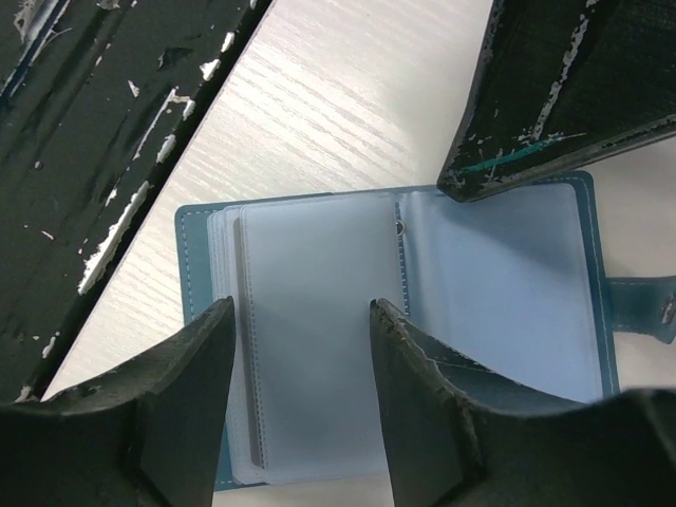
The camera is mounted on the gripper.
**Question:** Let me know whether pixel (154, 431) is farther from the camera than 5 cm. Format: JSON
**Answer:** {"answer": true}

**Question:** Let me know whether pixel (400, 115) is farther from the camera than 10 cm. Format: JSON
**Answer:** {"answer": true}

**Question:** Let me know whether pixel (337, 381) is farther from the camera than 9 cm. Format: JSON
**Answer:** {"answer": true}

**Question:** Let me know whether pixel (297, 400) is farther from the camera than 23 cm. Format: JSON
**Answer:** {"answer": false}

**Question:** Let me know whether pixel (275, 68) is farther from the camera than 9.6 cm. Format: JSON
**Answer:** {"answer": true}

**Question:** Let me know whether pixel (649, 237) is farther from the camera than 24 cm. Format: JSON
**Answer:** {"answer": false}

